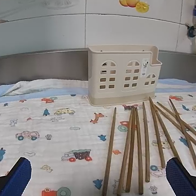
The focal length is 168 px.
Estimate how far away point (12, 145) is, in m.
0.30
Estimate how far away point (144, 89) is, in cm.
44.1
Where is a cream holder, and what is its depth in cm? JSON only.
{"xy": [122, 76], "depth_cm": 39.5}
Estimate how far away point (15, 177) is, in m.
0.08
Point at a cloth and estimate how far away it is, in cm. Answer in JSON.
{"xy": [31, 153], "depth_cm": 28.8}
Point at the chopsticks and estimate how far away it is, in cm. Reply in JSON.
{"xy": [139, 148], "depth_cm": 30.7}
